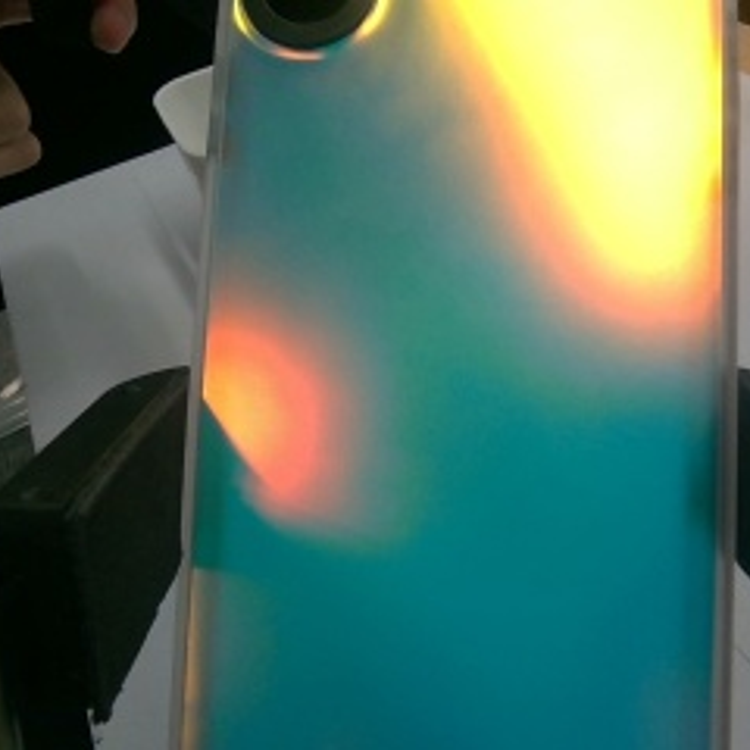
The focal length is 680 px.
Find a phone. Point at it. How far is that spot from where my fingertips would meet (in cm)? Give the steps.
Where the fingertips would meet: at (443, 414), depth ≈ 11.2 cm
Phone: at (464, 314), depth ≈ 8.3 cm
Ahead = object depth - fingertip depth = 8.3 - 11.2 = -2.9 cm
Right of the fingertips ≈ 0.0 cm
Down from the fingertips ≈ -1.4 cm
Distance = √(ahead² + right² + down²) = √((-2.9)² + 0.0² + (-1.4)²) = 3.2 cm
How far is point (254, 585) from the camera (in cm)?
8.1
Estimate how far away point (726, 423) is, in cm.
8.2
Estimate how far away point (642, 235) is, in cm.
8.4
